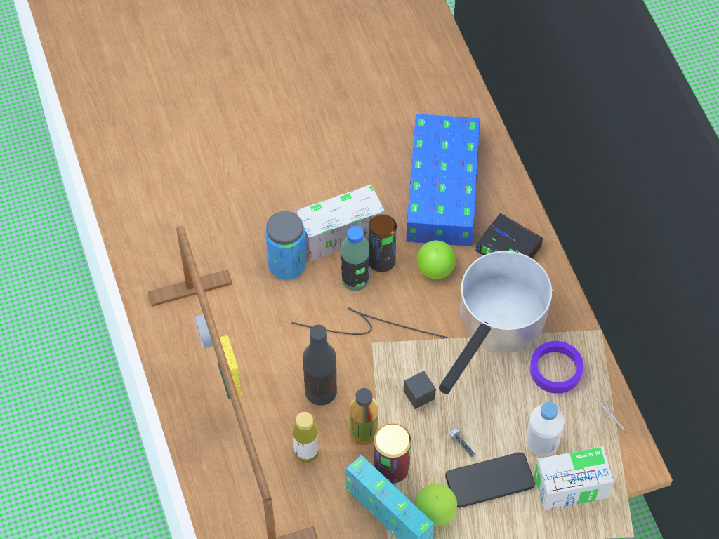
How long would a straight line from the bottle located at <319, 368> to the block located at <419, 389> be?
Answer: 0.7 feet.
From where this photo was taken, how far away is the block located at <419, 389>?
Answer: 10.3 feet.
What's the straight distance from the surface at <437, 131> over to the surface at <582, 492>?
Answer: 2.6 feet.
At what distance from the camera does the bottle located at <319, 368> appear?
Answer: 10.0 feet.
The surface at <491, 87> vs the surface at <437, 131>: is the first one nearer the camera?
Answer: No.
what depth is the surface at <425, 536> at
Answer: 9.8 feet.
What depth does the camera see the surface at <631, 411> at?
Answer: 10.4 feet.
